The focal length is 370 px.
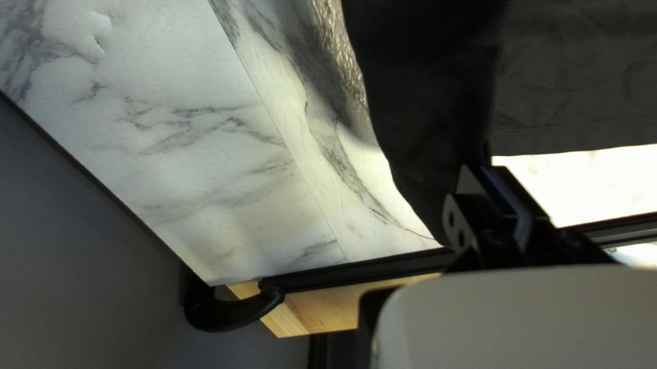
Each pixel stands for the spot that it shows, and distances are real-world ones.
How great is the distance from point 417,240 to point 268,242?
13.7cm

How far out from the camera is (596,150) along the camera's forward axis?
262 mm

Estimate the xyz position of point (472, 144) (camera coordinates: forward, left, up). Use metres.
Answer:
(0.158, -0.060, 0.021)

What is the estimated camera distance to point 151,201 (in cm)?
31.0

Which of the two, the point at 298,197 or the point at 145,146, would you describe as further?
the point at 298,197

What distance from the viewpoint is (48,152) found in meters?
0.27

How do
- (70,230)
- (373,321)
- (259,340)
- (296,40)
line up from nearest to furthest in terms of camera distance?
1. (373,321)
2. (296,40)
3. (70,230)
4. (259,340)

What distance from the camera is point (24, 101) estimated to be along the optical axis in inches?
9.61

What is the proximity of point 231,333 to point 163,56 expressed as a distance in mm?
370

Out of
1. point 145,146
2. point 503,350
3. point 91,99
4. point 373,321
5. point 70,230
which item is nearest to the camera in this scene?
point 503,350

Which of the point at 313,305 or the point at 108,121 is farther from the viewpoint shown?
the point at 313,305

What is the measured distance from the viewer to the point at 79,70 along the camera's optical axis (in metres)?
0.23

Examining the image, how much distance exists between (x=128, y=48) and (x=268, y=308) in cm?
25.9

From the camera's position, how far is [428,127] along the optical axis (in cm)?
16.6

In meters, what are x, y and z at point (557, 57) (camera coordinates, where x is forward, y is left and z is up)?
(0.210, -0.127, 0.077)

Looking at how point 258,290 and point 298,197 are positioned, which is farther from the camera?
point 258,290

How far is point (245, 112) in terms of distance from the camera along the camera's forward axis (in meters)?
0.25

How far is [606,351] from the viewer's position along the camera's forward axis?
0.215ft

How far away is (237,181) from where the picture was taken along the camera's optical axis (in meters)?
0.29

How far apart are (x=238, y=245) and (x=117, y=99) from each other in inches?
6.41

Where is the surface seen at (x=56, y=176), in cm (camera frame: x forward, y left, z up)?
(28.4, 20.7, 1.4)

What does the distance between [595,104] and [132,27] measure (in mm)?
277
